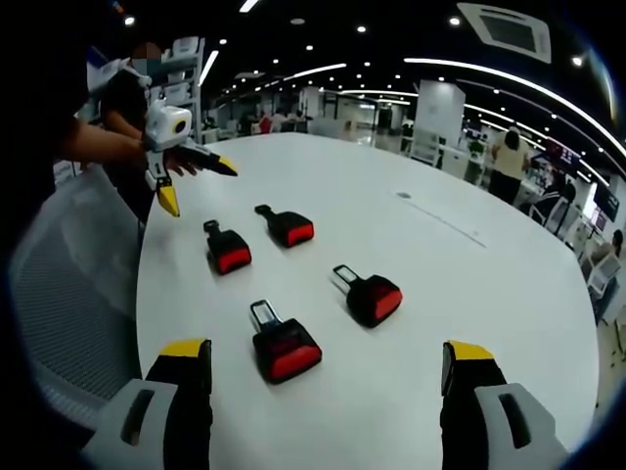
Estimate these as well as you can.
[INFO] real distance the point at <313, 78> to the point at <282, 110> (centimetres): 143
[INFO] the point at <348, 201> z-depth (centimetres): 45
[INFO] the point at <398, 376> distance to camera (centimetres): 16
[INFO] farther of the point at <300, 354> and the point at <291, 231>: point at <291, 231>
[INFO] lens-to-point at <282, 110> distance (centimetres): 548
[INFO] the point at <432, 83> distance from lens (centimetres): 327
[INFO] distance the point at <432, 83> to the point at <398, 376> (centimetres): 562
